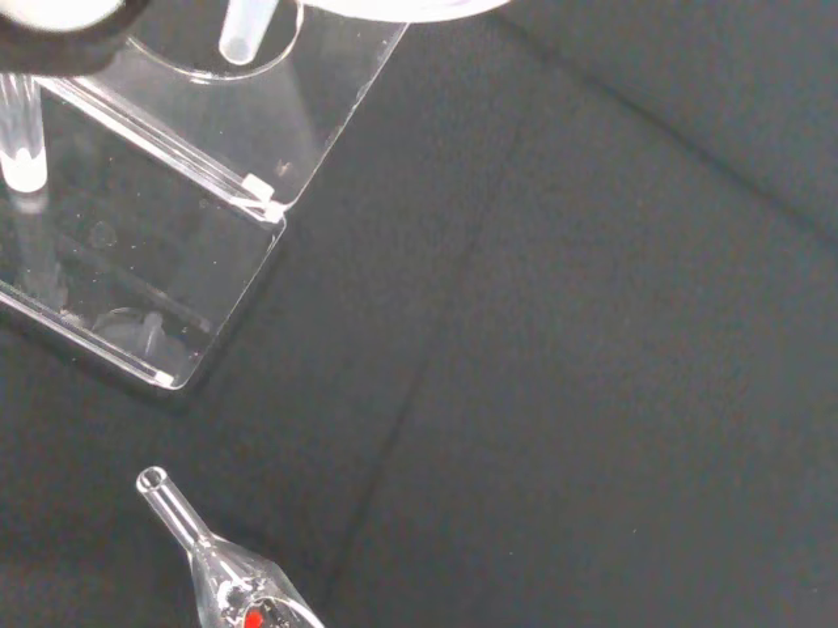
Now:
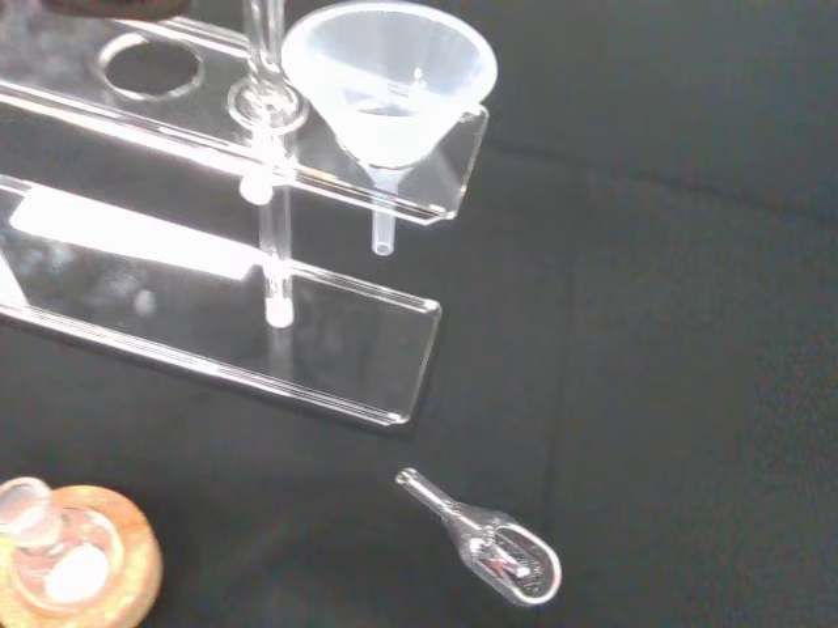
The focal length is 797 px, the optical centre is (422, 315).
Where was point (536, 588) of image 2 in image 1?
out of view
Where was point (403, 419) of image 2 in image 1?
[178, 384]
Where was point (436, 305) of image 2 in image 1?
[281, 217]
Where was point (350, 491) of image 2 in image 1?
[66, 477]
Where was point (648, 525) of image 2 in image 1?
[465, 592]
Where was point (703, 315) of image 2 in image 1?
[623, 318]
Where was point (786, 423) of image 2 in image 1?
[669, 484]
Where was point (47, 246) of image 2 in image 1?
out of view
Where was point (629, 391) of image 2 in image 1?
[500, 403]
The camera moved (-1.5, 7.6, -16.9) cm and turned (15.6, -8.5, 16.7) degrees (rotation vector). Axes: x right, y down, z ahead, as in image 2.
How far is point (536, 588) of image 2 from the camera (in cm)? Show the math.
Match in image 1: out of view, so can't triangulate
Estimated depth ≈ 44.0 cm
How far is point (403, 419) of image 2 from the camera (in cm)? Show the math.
Match in image 1: (178, 384)
Lens distortion: small
Without the rotation = (178, 384) rotated by (-15.6, 8.5, -16.7) degrees = (352, 660)
Parallax in y = 660 - 419 = 241 px
Pixels from centre = 660 - 315 = 345 px
Depth = (focal length * move down - pixels from centre * move ahead) / parallax = (797 * 7.6 - 345 * (-16.9)) / 241 = (6057.2 - (-5830.5)) / 241 = 11887.7 / 241 = 49.3 cm
